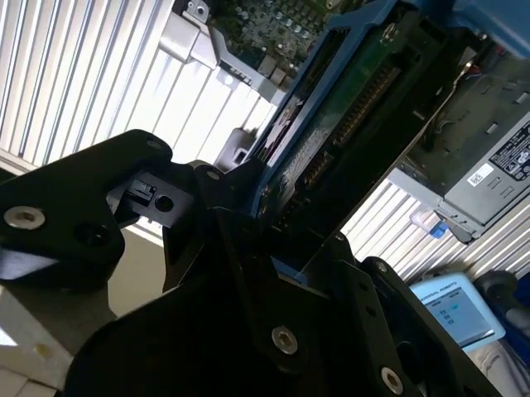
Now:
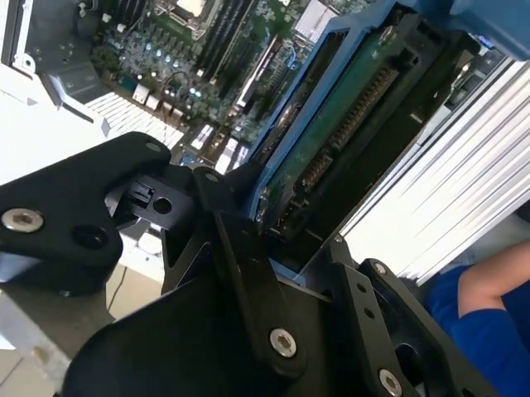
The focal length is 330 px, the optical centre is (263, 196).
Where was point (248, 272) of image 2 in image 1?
on the gripper
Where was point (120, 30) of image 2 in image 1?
out of view
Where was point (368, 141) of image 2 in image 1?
moved
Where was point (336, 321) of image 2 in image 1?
on the gripper
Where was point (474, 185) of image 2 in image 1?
out of view
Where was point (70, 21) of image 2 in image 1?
out of view
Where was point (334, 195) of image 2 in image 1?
moved
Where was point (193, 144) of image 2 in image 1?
hidden
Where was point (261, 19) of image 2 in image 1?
out of view
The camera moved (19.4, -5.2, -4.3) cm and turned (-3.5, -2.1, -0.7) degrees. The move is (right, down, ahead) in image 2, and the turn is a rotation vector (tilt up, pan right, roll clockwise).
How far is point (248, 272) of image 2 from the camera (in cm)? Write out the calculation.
Match in image 1: it moves with the camera, so can't triangulate
Depth ≈ 7.9 cm
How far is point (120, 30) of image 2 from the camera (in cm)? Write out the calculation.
Match in image 1: out of view, so can't triangulate
Depth ≈ 42.7 cm
